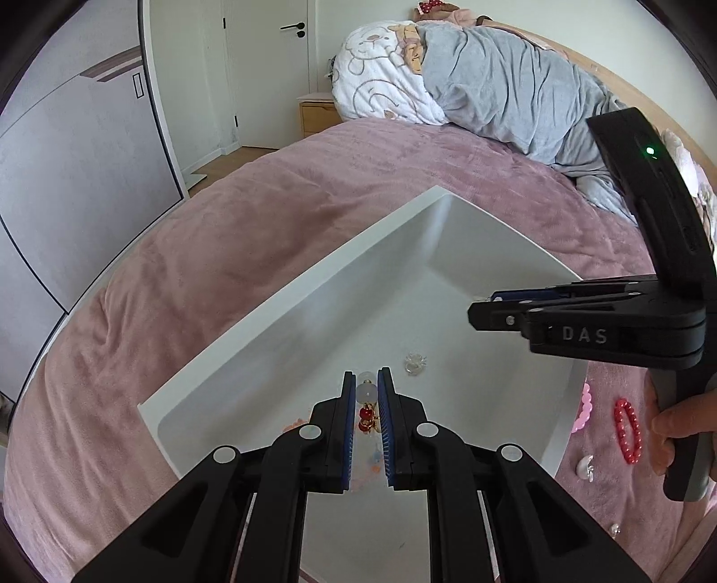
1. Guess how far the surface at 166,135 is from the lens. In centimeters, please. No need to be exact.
approximately 92 cm
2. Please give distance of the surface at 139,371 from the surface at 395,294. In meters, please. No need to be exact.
approximately 0.27 m
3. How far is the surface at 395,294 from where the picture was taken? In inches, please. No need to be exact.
approximately 11 in
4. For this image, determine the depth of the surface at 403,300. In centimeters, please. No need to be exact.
approximately 28 cm
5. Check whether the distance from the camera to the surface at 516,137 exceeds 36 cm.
yes
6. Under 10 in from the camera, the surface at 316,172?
no
